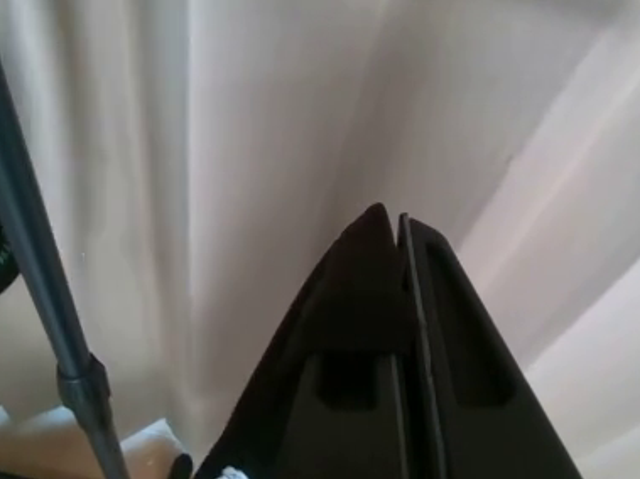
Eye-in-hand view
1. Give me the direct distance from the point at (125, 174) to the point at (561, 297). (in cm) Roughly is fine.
46 centimeters.
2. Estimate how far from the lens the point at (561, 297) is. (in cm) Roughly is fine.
52 centimeters.
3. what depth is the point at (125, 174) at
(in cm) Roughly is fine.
60 centimeters.
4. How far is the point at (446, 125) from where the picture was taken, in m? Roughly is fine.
0.41 meters.
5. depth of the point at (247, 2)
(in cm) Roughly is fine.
37 centimeters.
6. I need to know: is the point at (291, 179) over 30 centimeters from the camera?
Yes.
